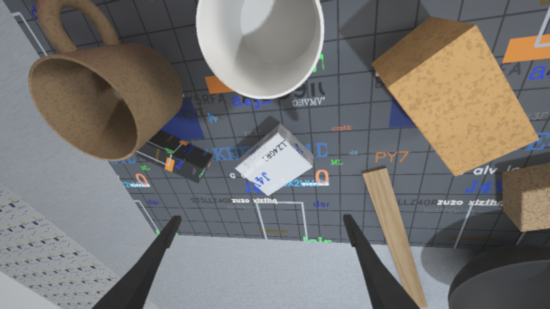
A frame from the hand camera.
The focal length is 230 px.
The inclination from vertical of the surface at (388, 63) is 0°.
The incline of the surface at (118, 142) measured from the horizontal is 87°.
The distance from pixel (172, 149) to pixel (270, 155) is 3.7 inches.
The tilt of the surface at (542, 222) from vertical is 90°.
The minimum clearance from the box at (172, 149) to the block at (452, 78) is 6.5 inches.
